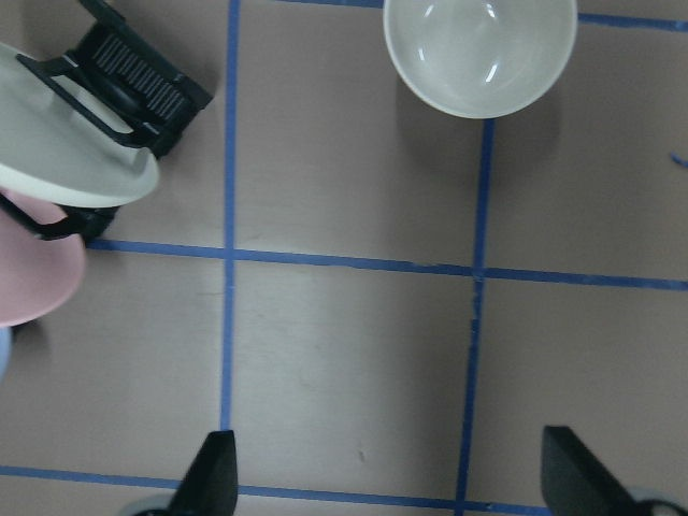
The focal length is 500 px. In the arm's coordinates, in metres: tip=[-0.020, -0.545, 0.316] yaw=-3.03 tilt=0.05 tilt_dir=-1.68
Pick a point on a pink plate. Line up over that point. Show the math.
Pink plate: pixel (41, 273)
Going straight down, the gripper lands at: (359, 296)
Offset right in the picture ~ -0.268 m
Offset up in the picture ~ 0.035 m
Picture right, in the arm's axes = (cos(yaw), sin(yaw)) = (cos(-3.03), sin(-3.03)) = (-0.994, -0.111)
Picture up, in the arm's axes = (-sin(yaw), cos(yaw)) = (0.111, -0.994)
Move = offset right * picture right + offset up * picture up = -0.268 * (-0.994, -0.111) + 0.035 * (0.111, -0.994) = (0.270, -0.005) m
New position = tip + move = (-0.020, -0.545) + (0.270, -0.005) = (0.250, -0.550) m
Distance to move = sqrt(0.270**2 + (-0.005)**2) = 0.270 m
Lined up already (within 0.02 m)? 0.270 >= 0.02, so no
